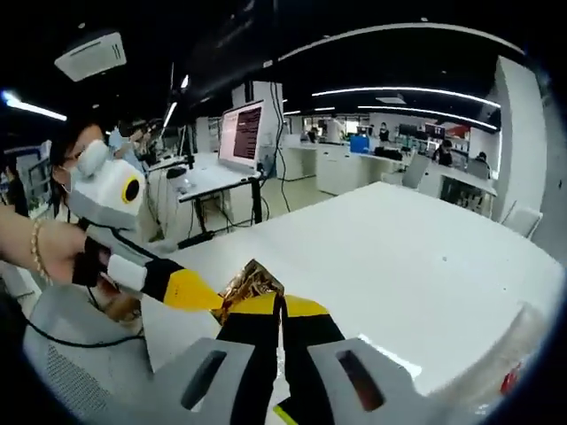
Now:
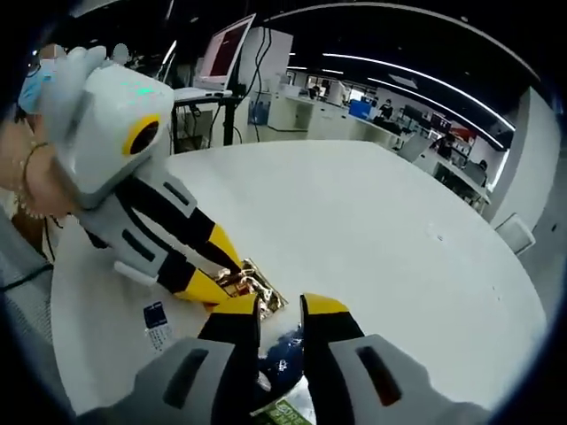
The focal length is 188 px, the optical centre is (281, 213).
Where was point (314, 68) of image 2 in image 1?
[308, 110]
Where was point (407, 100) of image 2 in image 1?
[399, 117]
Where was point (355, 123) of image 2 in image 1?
[359, 159]
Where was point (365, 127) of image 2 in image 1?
[368, 161]
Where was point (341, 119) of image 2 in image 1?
[345, 159]
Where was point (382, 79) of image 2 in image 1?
[371, 104]
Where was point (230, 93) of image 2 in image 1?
[259, 174]
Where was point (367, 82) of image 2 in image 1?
[358, 111]
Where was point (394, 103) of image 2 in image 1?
[389, 124]
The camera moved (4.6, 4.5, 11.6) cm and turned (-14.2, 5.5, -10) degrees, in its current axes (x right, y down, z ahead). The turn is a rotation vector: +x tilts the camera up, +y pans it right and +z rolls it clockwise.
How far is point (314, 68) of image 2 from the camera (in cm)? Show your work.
In image 1: (308, 110)
Lens distortion: too large to triangulate
Depth ≈ 437.5 cm
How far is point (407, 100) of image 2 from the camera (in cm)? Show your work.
In image 1: (399, 117)
Lens distortion: too large to triangulate
Depth ≈ 388.8 cm
